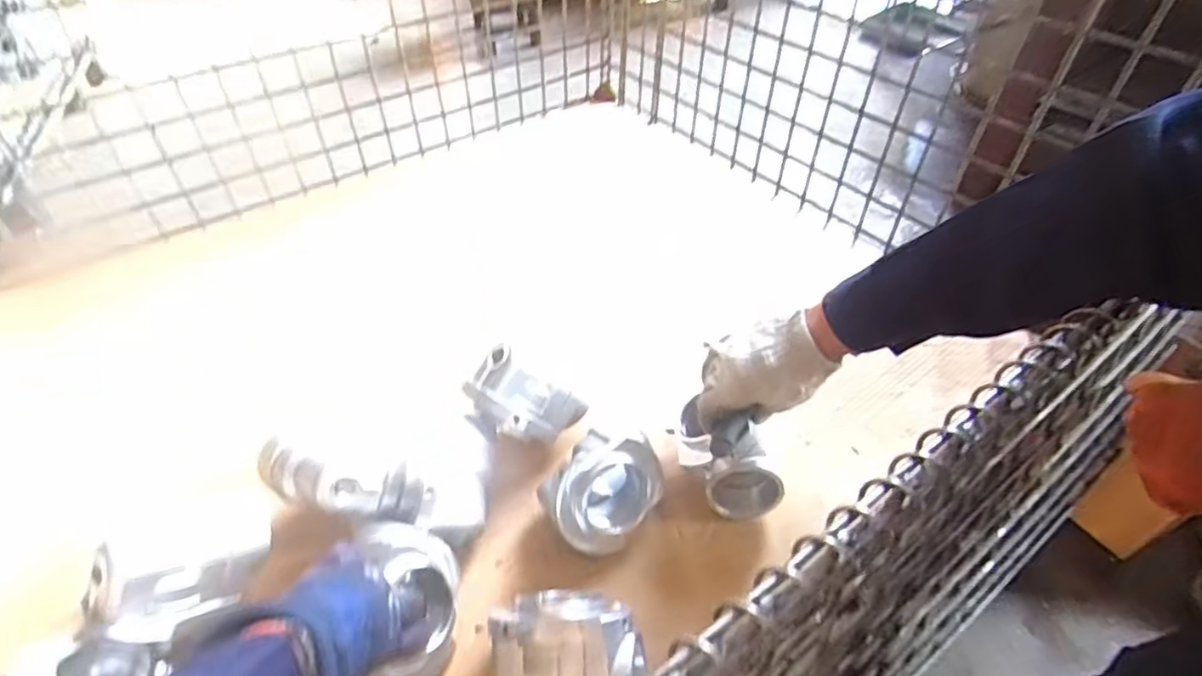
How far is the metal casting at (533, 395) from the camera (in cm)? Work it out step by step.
Edge pixels: (482, 359), (572, 426)
True size ≈ 11.7 cm
Size in pixels = sqrt((572 - 482)^2 + (426 - 359)^2) = 112 px
Focal length ≈ 620 px
Depth = focal length * true size / size in pixels = 620 * 11.7 / 112 = 64.8 cm
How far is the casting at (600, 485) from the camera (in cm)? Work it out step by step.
Edge pixels: (648, 439), (562, 539)
True size ≈ 12.4 cm
Size in pixels = sqrt((648 - 562)^2 + (539 - 439)^2) = 132 px
Depth = focal length * true size / size in pixels = 620 * 12.4 / 132 = 58.2 cm
